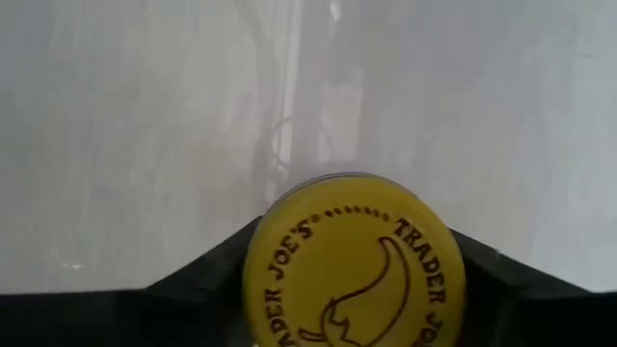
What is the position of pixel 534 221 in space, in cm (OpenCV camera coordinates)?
(12.0, 2.5, 16.9)

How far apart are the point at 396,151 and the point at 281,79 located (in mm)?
77

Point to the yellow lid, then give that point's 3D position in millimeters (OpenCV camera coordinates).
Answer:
[288,240], at (-5, 14, 68)

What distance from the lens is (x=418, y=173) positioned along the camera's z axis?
0.568ft

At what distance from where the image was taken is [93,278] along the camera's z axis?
18.3cm

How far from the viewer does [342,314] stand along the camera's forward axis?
0.068m

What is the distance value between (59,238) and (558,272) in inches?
11.20

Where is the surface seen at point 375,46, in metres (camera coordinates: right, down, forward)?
(0.035, -0.072, 0.177)

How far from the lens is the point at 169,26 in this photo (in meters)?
0.186

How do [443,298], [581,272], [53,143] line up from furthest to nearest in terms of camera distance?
1. [53,143]
2. [581,272]
3. [443,298]

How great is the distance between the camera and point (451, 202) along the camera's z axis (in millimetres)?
172

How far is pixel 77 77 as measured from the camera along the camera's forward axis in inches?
7.41

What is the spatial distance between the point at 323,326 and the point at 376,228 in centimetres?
2.4

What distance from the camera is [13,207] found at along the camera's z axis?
188 millimetres

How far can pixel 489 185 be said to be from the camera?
171mm

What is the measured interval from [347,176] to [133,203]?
0.161 meters

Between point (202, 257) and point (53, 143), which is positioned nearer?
point (202, 257)

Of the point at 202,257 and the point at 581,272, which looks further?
the point at 581,272
